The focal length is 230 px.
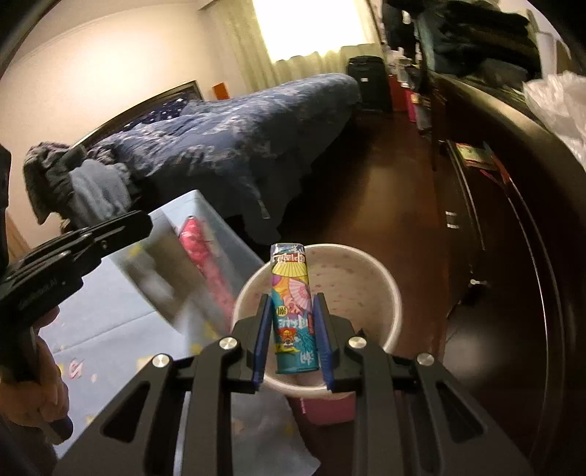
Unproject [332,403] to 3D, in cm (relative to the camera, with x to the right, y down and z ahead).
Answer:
(8.0, 33.1, 37.5)

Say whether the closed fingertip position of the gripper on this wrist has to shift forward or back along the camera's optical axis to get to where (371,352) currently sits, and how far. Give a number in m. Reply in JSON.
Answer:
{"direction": "back", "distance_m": 0.058}

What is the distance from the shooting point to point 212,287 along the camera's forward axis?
322 mm

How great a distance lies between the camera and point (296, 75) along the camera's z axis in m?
2.495

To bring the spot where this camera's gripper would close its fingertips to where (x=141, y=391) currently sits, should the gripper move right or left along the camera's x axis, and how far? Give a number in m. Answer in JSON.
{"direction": "left", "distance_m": 0.050}

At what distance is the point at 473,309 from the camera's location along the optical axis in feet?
1.045

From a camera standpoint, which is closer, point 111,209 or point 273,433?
point 273,433

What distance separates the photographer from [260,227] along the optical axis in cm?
79.0

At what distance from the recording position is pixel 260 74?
265.3 cm

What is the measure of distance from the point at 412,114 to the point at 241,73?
8.550ft

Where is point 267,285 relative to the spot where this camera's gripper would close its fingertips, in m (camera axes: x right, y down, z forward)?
(-0.043, 0.029, 0.216)

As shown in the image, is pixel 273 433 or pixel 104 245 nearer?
pixel 104 245

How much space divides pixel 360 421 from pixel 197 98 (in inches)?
133.51

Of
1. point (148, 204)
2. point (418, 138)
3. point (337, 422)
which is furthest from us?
point (418, 138)

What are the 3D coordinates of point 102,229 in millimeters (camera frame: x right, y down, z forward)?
(-118, -9, 101)

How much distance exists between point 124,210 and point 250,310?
824mm

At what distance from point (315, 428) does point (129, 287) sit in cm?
48.2

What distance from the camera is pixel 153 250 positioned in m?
0.141

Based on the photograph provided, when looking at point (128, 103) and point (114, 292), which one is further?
point (128, 103)

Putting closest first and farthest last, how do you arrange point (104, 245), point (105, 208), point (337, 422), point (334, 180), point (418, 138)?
point (104, 245) < point (337, 422) < point (105, 208) < point (334, 180) < point (418, 138)

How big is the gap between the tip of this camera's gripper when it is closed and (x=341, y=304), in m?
0.320

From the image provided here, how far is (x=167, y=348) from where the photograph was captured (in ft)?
0.592

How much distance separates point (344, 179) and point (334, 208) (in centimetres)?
29.5

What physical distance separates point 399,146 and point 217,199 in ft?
4.719

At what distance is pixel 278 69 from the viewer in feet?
8.249

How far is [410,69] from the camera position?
1109 millimetres

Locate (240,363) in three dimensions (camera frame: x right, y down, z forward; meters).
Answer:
(-0.019, 0.043, 0.072)
